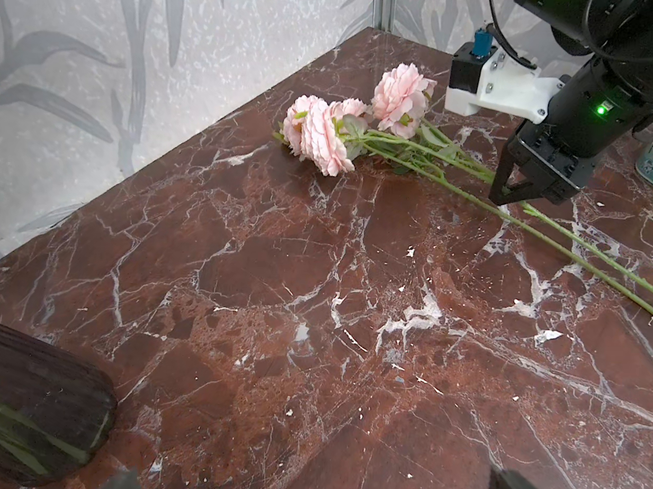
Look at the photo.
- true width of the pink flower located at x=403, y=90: 7cm
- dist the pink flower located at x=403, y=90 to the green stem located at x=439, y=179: 11cm
